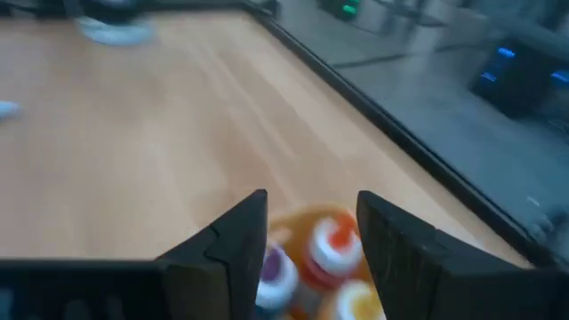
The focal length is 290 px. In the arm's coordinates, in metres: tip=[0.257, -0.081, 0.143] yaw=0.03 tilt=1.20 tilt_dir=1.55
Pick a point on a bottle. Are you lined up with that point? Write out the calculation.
Bottle: at (331, 261)
Where the gripper would land if lowered straight down: (287, 284)
Gap right in the picture ≈ 0.025 m
Gap up in the picture ≈ 0.016 m
Picture right, in the arm's axes = (cos(yaw), sin(yaw)) = (cos(0.03), sin(0.03)) = (1.000, 0.030)
Picture up, in the arm's axes = (-sin(yaw), cos(yaw)) = (-0.030, 1.000)
Move = gap right × picture right + gap up × picture up = 0.025 × (1.000, 0.030) + 0.016 × (-0.030, 1.000) = (0.025, 0.017) m
New position = tip + move = (0.257, -0.081) + (0.025, 0.017) = (0.282, -0.064) m
Distance to move = √(0.025² + 0.017²) = 0.030 m
Lined up (within 0.02 m)? 0.030 ≥ 0.02, so no
